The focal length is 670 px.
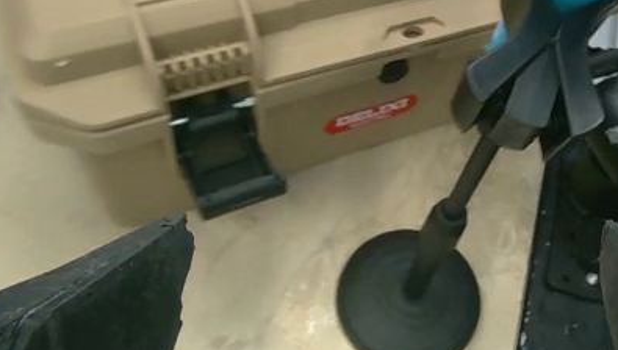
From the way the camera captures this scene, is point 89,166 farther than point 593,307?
No

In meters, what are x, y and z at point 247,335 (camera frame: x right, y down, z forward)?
(-0.040, 0.113, 0.502)

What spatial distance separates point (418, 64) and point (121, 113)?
204mm

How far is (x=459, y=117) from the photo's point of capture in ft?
0.84

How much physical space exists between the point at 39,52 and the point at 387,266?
0.28 metres

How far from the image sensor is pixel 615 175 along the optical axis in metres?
0.45

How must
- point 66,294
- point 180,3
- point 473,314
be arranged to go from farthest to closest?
point 473,314
point 180,3
point 66,294

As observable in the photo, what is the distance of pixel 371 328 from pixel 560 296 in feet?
0.51

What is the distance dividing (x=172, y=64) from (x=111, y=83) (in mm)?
32

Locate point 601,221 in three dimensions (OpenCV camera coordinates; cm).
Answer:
(24.4, 4.0, 53.4)

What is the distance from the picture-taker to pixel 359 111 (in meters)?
0.51

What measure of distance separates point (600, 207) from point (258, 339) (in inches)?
11.26

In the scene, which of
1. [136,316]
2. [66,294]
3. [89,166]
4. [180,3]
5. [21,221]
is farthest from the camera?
[21,221]

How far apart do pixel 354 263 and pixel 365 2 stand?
0.21 meters

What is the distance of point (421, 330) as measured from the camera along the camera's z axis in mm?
488

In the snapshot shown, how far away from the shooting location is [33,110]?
36.9 centimetres

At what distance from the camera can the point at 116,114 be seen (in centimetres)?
37.1

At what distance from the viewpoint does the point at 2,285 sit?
51.6 cm

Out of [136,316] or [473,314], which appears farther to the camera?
[473,314]

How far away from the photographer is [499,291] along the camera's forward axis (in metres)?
0.52

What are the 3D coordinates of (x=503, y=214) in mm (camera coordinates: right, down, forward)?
(165, 34, 556)

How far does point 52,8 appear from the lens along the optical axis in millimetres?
361
